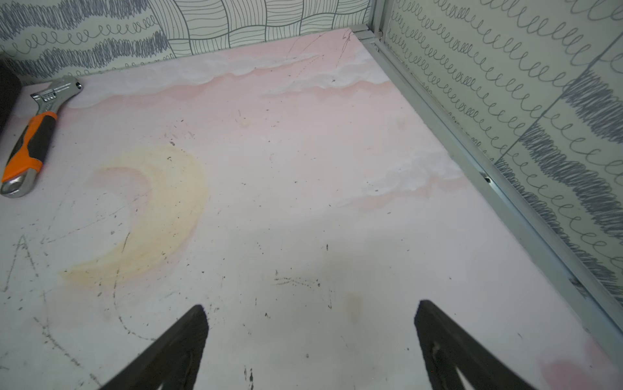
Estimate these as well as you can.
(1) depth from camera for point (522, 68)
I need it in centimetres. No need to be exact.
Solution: About 24 cm.
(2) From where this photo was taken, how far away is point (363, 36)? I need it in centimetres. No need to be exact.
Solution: That's 42 cm.
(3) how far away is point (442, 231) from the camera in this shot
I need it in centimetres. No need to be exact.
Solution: 20 cm.
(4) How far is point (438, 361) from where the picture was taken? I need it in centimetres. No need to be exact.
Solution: Close to 8 cm.
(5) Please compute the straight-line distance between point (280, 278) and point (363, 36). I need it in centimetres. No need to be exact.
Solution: It comes to 44 cm.
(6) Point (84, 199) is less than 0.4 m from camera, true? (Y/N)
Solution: Y
